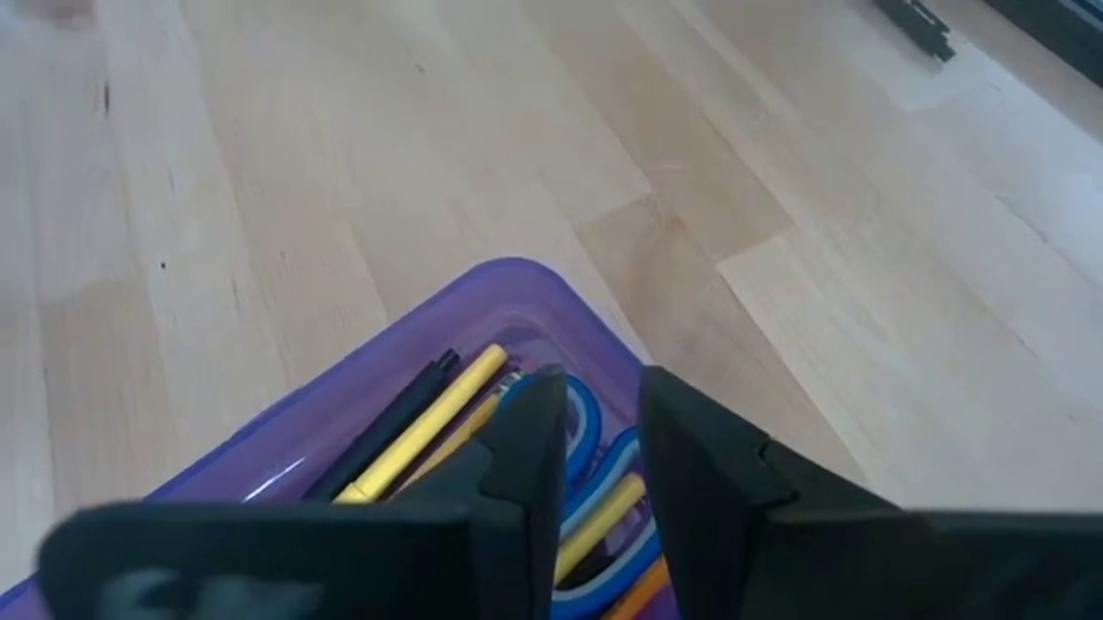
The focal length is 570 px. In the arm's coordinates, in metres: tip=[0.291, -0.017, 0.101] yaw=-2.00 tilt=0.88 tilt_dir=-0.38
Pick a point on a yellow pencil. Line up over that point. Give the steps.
Yellow pencil: at (369, 484)
Where the gripper would land: (602, 500)
Gap right in the picture ≈ -0.082 m
Gap up in the picture ≈ 0.006 m
Picture right, in the arm's axes = (cos(yaw), sin(yaw)) = (cos(-2.00), sin(-2.00)) = (-0.416, -0.909)
Picture up, in the arm's axes = (-sin(yaw), cos(yaw)) = (0.909, -0.416)
Move = gap right * picture right + gap up * picture up = -0.082 * (-0.416, -0.909) + 0.006 * (0.909, -0.416) = (0.040, 0.072) m
New position = tip + move = (0.291, -0.017) + (0.040, 0.072) = (0.331, 0.055) m
Distance to move = sqrt(0.040^2 + 0.072^2) = 0.082 m
Already lined up (within 0.02 m)? 0.082 >= 0.02, so no
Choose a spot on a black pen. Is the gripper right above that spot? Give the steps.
Black pen: at (426, 386)
Where the gripper would land: (602, 500)
Gap right in the picture ≈ -0.066 m
Gap up in the picture ≈ 0.045 m
Picture right, in the arm's axes = (cos(yaw), sin(yaw)) = (cos(-2.00), sin(-2.00)) = (-0.416, -0.909)
Picture up, in the arm's axes = (-sin(yaw), cos(yaw)) = (0.909, -0.416)
Move = gap right * picture right + gap up * picture up = -0.066 * (-0.416, -0.909) + 0.045 * (0.909, -0.416) = (0.068, 0.041) m
New position = tip + move = (0.291, -0.017) + (0.068, 0.041) = (0.359, 0.024) m
Distance to move = sqrt(0.068^2 + 0.041^2) = 0.079 m
Lined up (within 0.02 m)? 0.079 >= 0.02, so no
